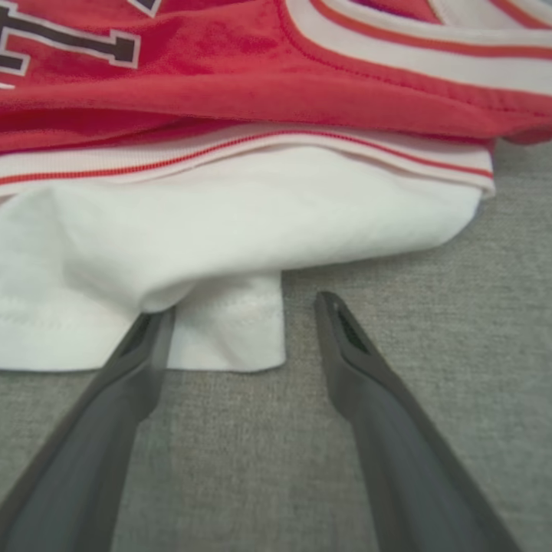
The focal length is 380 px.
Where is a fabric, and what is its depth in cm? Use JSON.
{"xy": [81, 251], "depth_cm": 9.5}
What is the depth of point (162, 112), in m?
0.114
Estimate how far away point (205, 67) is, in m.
0.146
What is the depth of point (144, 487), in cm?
8.7
